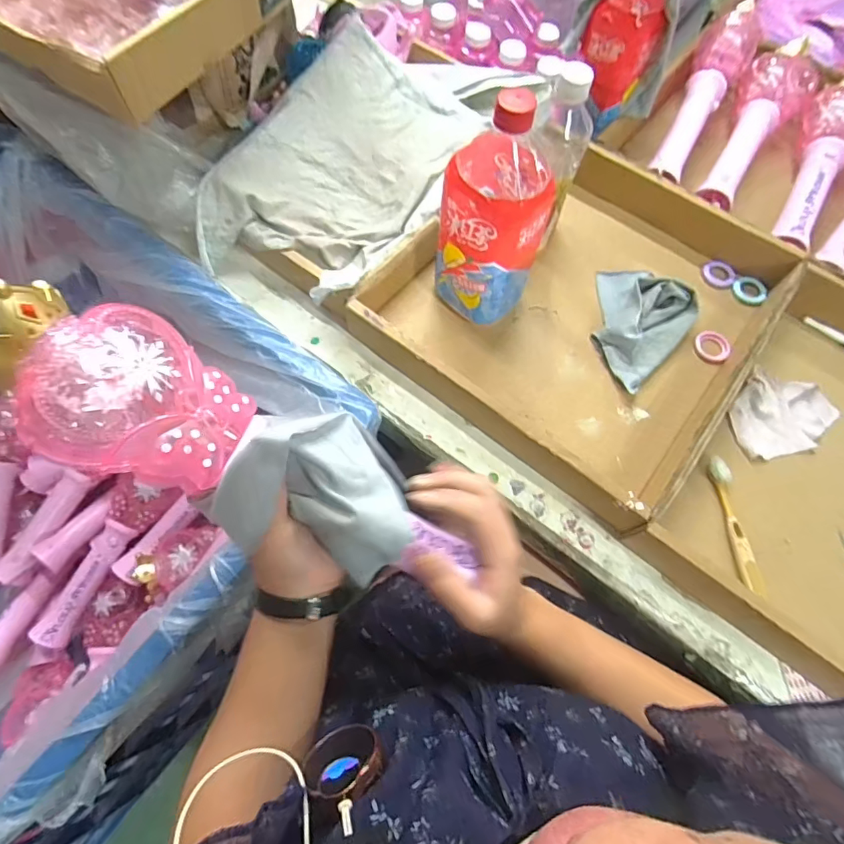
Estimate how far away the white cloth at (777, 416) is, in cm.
49.8
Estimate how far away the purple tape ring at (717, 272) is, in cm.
58.2
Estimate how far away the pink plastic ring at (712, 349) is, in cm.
53.9
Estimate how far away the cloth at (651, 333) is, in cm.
53.1
